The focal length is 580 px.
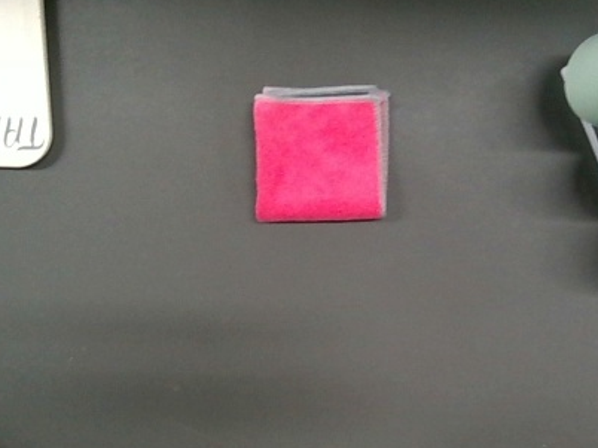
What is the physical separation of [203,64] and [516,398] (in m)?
0.446

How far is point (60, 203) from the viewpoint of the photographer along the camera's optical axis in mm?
587

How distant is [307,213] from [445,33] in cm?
20.8

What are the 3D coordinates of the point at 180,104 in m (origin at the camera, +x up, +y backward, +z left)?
(0.111, -0.566, 0.110)

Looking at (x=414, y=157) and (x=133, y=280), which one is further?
(x=133, y=280)

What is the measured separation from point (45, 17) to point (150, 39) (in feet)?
0.332

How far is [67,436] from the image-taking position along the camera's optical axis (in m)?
0.609

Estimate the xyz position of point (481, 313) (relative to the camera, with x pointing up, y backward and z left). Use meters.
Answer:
(-0.088, -0.550, -0.180)

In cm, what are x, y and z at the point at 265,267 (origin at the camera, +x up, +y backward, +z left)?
(-4.3, -57.0, 3.2)

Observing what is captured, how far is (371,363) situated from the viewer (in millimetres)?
566

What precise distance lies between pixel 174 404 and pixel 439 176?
35.3 cm

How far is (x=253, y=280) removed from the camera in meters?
0.572

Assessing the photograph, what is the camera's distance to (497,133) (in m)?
0.535

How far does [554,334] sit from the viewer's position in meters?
0.543

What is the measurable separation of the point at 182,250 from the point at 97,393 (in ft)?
0.586

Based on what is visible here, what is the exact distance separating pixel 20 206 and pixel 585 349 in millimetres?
578

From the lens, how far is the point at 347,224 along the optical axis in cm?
55.7

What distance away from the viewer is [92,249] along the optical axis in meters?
0.588

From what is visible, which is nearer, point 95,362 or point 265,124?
point 265,124

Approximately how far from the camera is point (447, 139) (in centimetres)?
54.0
